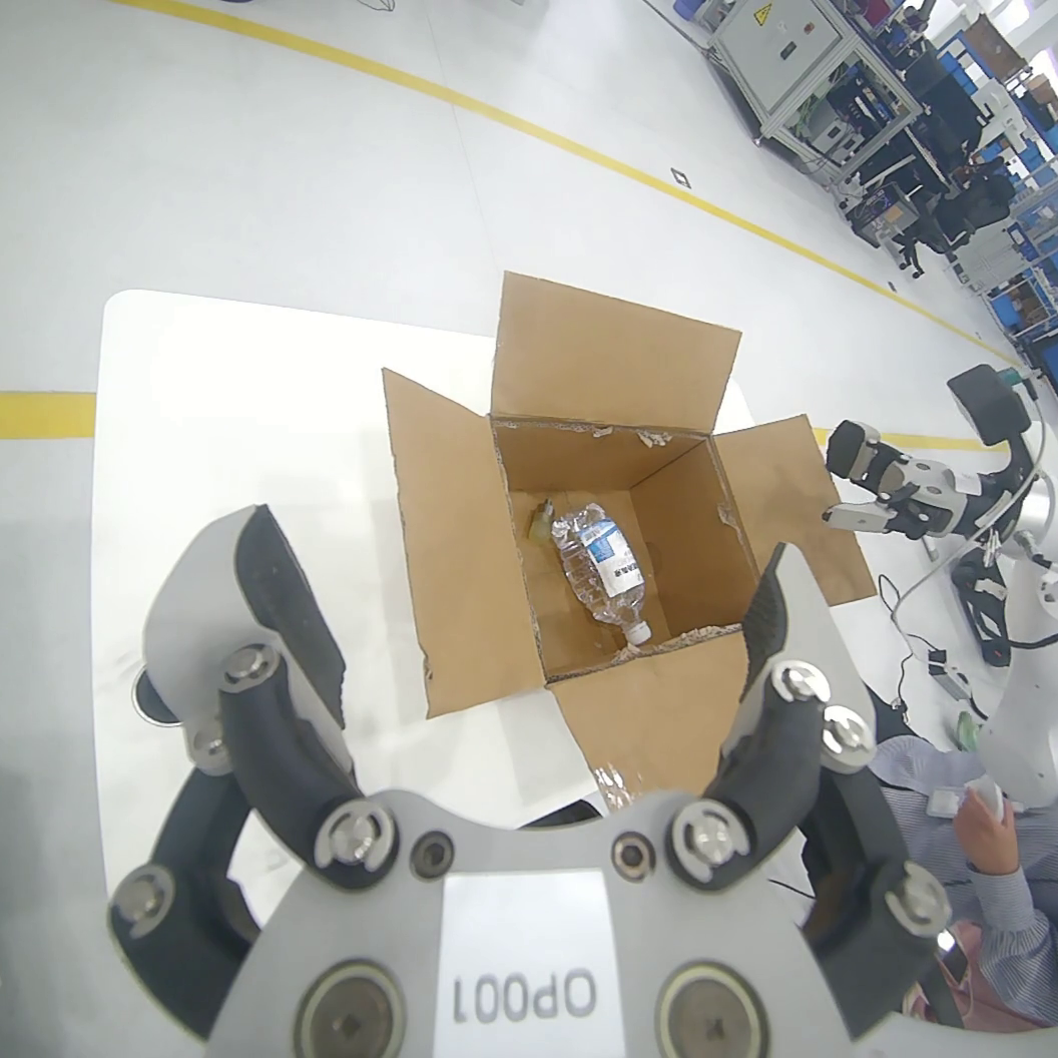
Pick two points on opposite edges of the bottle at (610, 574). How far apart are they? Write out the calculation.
Actual span ≈ 8.3 cm
Edge pixels: (575, 592), (636, 561)
Apparent span = √((636 - 575)² + (592 - 561)²) = 68 px
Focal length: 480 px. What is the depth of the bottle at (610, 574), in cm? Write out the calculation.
Depth = focal length · actual span / apparent span = 480 · 8.3 / 68 = 58.6 cm
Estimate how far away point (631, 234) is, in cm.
220.1
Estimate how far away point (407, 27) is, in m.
1.87
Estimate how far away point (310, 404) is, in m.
0.51
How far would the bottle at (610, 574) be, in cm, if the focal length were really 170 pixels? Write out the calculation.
Depth = focal length · actual span / apparent span = 170 · 8.3 / 68 = 20.8 cm
